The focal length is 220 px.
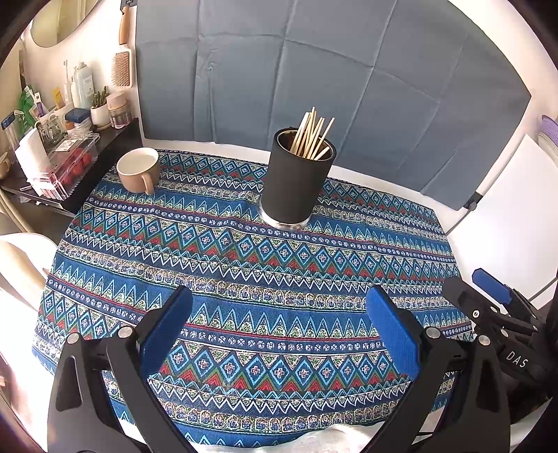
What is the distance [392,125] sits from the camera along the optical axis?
0.458 m

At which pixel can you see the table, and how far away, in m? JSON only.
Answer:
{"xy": [372, 238], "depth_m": 0.457}

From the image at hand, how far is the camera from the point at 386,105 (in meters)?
0.418

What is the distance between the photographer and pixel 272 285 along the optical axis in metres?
0.349

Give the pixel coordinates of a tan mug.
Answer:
(139, 172)

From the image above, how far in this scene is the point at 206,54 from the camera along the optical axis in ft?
1.158

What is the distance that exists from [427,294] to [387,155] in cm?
39.0

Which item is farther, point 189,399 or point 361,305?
point 361,305

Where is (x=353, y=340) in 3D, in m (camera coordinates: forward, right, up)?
(0.309, 0.127, -0.192)

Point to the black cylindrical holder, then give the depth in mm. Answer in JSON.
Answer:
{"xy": [296, 179], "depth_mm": 336}

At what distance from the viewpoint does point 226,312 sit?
30.5cm

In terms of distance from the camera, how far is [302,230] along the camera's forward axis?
0.432m

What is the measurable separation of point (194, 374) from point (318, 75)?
60.6 cm

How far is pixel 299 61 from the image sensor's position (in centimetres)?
36.6

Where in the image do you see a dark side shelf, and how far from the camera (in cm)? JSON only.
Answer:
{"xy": [115, 146], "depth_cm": 42.1}

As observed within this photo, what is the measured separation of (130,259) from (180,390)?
23.3cm

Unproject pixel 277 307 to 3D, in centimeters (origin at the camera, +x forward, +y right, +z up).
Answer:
(32.7, -0.1, -12.8)

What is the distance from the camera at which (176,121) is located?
0.498m

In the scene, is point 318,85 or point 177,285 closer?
point 177,285

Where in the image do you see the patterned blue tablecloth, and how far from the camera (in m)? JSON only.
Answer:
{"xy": [264, 272], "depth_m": 0.358}

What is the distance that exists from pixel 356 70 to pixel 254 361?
0.593 metres

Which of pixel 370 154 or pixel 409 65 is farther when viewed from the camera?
pixel 370 154
